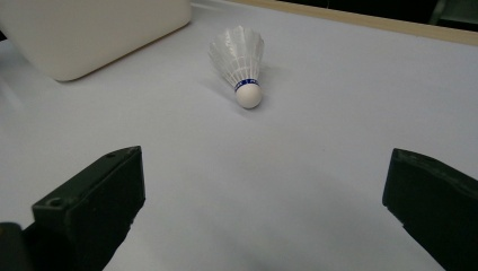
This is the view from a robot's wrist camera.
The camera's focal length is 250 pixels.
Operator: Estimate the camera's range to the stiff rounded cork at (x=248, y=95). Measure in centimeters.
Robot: about 23 cm
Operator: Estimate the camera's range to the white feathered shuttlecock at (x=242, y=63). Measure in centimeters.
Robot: about 24 cm
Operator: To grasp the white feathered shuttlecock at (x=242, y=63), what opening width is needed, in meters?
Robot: about 0.05 m
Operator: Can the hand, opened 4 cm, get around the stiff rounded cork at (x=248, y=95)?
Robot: yes
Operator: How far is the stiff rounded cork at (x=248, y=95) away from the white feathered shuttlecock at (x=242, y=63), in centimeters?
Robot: about 4 cm
